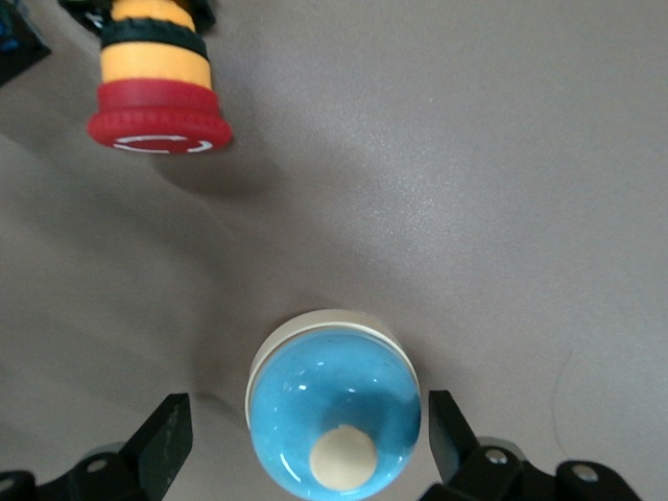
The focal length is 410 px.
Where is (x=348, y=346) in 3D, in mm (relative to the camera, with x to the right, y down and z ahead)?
(4, 30, 131)

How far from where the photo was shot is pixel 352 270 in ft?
0.485

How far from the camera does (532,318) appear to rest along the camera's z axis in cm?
15.7

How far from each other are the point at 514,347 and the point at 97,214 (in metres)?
0.161

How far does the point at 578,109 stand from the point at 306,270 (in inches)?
4.50

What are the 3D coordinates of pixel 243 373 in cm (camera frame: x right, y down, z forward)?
(-3.5, 4.5, 15.1)

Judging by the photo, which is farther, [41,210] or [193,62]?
[41,210]

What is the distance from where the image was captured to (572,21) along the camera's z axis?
5.46 inches

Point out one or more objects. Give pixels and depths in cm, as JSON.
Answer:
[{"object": "blue bell", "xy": [334, 418], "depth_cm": 12.0}]

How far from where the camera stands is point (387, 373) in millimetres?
128

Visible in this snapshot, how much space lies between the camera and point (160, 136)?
105 millimetres

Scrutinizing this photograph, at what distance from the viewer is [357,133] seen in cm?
13.9

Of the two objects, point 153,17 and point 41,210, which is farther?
point 41,210

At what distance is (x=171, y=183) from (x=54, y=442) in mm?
107

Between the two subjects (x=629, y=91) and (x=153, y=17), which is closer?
(x=153, y=17)

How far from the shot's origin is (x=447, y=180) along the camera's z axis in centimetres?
14.5

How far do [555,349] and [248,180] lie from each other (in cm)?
13.6

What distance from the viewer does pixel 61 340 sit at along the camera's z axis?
0.142m
